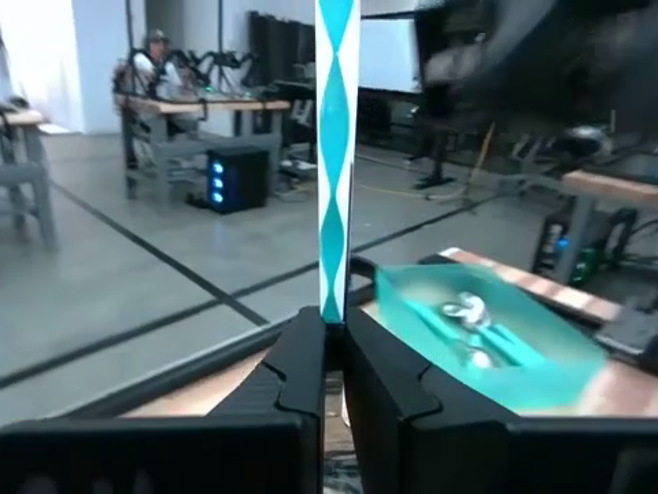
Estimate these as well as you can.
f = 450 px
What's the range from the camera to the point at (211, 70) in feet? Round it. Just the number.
12
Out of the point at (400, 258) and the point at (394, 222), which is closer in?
point at (400, 258)
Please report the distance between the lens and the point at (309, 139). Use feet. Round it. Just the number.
17
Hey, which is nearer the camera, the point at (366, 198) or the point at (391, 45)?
point at (366, 198)
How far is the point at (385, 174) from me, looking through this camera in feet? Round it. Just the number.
17
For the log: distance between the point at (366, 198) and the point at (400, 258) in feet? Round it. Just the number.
4
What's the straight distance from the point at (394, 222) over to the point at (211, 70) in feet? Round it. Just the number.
6
